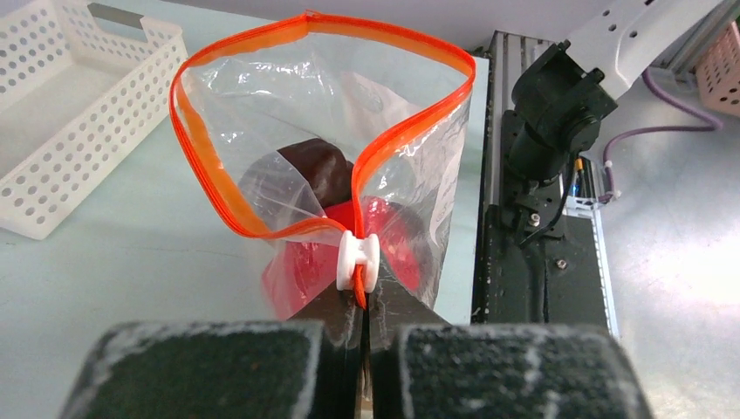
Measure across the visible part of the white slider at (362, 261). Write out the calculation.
Physical size ~ 1.1 cm
Edges: (338, 259), (379, 264)
Apparent size = sqrt((379 - 338)**2 + (264 - 259)**2) = 41 px
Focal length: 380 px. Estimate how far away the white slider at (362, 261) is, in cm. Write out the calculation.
Depth = focal length * physical size / apparent size = 380 * 1.1 / 41 = 10.2 cm
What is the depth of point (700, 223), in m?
0.445
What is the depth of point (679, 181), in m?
0.481
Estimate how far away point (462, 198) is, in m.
0.445
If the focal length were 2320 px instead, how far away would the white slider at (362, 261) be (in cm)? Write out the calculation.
Depth = focal length * physical size / apparent size = 2320 * 1.1 / 41 = 62.2 cm
